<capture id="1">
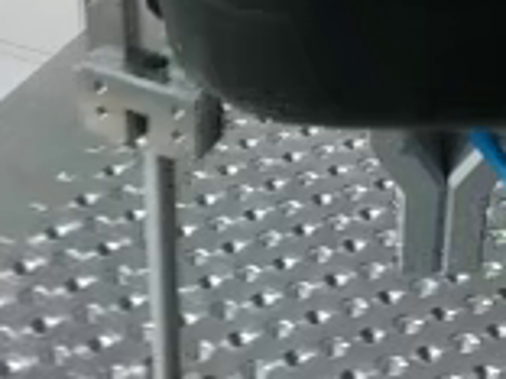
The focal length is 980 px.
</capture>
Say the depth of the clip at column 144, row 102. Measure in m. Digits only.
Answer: 0.229
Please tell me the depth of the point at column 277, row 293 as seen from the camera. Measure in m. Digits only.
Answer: 0.348
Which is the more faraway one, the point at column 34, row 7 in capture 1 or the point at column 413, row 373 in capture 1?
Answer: point at column 34, row 7 in capture 1
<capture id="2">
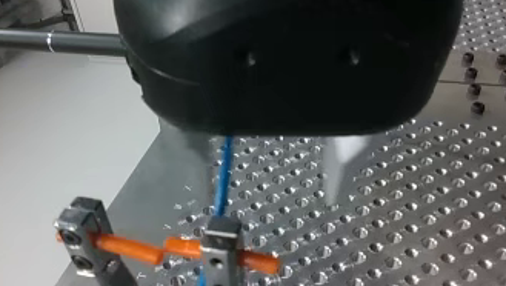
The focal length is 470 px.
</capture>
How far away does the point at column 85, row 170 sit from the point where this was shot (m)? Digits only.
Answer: 1.466
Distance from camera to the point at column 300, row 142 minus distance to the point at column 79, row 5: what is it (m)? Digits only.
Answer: -1.485
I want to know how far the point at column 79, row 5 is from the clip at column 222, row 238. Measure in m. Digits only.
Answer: 1.992
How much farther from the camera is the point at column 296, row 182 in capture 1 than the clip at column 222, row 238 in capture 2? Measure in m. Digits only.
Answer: 0.321
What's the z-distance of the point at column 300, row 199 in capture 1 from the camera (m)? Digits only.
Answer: 0.386
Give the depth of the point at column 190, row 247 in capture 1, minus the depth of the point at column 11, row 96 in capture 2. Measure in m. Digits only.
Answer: -1.477
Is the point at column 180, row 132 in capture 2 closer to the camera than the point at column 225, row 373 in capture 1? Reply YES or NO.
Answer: NO
